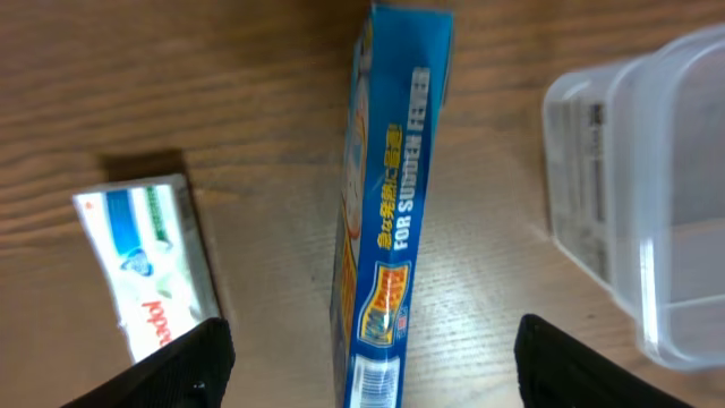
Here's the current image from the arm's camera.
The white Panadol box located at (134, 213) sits 16.3 centimeters from the gripper's fingertips.
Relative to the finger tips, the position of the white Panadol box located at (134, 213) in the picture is higher.
